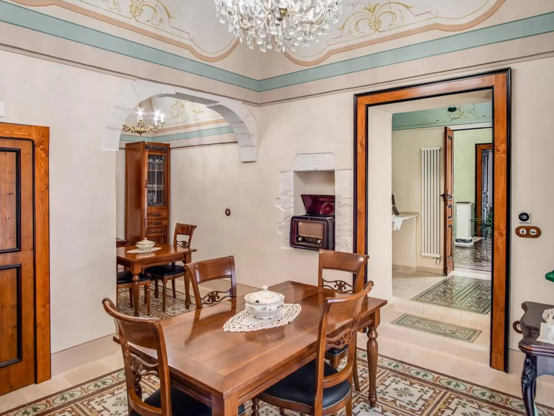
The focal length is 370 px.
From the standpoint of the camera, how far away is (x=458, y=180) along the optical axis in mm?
8837

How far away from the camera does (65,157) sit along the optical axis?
9.66 ft

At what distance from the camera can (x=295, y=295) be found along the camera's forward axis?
2.68 meters

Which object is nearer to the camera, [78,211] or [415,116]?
[78,211]

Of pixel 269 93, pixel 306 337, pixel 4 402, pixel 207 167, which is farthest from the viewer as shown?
pixel 207 167

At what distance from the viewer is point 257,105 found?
4.71m

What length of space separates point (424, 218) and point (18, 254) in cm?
547

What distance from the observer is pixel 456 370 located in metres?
3.14

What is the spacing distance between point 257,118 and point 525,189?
118 inches

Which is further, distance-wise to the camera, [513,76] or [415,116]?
[415,116]

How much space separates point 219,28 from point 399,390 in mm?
3852

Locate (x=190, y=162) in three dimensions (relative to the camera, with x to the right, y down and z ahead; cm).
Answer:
(-140, -74, 591)

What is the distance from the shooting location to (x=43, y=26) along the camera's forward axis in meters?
2.76

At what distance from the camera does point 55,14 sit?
111 inches

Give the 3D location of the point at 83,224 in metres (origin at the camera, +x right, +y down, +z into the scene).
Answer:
(-1.63, 0.13, 3.09)

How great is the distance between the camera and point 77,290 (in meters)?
3.08

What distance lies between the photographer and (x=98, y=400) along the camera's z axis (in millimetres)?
2683

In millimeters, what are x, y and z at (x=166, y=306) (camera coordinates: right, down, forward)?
(-1384, 1215, 4648)

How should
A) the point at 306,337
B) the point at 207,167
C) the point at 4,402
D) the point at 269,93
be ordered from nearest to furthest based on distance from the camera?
the point at 306,337 → the point at 4,402 → the point at 269,93 → the point at 207,167

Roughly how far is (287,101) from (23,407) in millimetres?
3732

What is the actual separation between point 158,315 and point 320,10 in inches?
142

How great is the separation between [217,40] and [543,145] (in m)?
3.28

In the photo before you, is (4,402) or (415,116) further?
(415,116)
